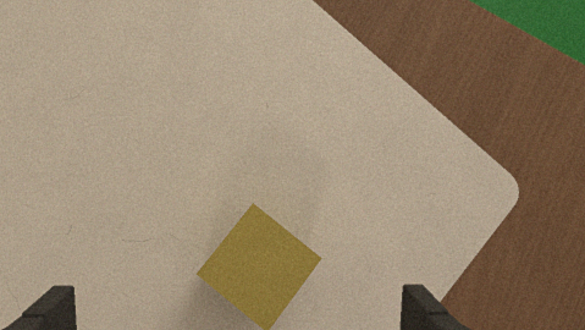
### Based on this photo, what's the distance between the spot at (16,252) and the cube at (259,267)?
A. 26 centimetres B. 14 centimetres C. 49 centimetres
B. 14 centimetres

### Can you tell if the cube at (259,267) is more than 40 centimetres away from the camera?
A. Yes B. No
B. No

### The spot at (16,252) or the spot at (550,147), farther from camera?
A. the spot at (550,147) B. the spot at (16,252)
A. the spot at (550,147)

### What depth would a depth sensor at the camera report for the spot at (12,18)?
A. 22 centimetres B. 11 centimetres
A. 22 centimetres

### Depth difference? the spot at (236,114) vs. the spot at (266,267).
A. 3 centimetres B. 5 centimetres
B. 5 centimetres

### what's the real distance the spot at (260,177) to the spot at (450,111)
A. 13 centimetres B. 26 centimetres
A. 13 centimetres

